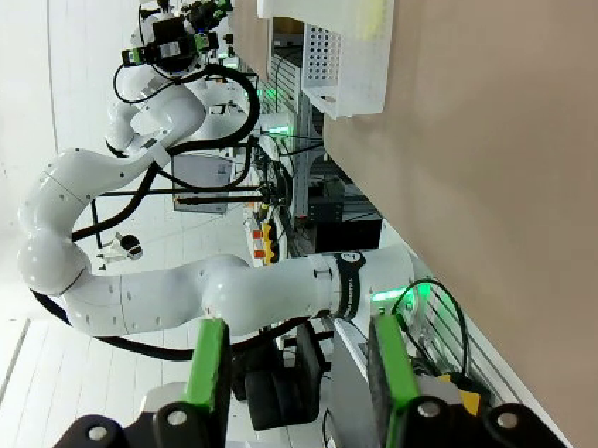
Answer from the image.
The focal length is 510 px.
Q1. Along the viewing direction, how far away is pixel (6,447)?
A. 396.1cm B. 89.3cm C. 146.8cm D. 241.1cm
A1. D.

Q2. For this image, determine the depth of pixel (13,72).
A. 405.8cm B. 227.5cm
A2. A.

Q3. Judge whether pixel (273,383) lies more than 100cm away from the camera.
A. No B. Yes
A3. B.

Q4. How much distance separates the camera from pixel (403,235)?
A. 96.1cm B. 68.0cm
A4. B.

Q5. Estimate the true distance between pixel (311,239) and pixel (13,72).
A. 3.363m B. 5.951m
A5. A.

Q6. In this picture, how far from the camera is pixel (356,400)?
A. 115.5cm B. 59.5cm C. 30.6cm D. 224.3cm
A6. A.

